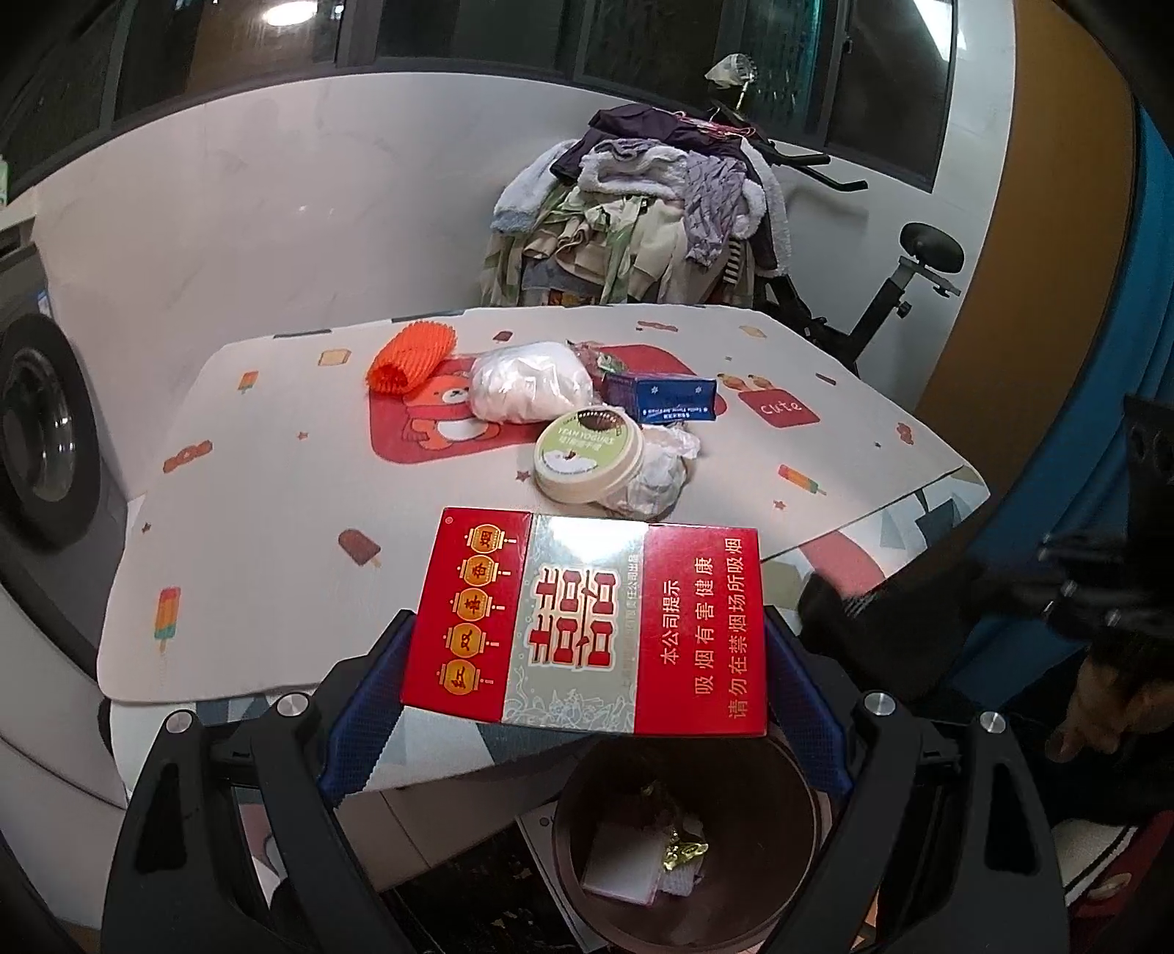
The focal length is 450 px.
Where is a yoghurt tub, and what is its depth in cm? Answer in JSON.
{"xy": [588, 453], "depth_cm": 33.0}
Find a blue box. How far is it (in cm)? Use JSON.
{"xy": [660, 395], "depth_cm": 37.4}
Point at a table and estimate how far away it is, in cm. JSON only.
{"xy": [258, 515], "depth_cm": 28.6}
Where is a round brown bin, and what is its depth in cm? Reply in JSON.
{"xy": [798, 823], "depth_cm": 32.5}
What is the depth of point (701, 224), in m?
0.863
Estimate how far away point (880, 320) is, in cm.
103.0
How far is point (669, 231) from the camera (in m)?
0.872
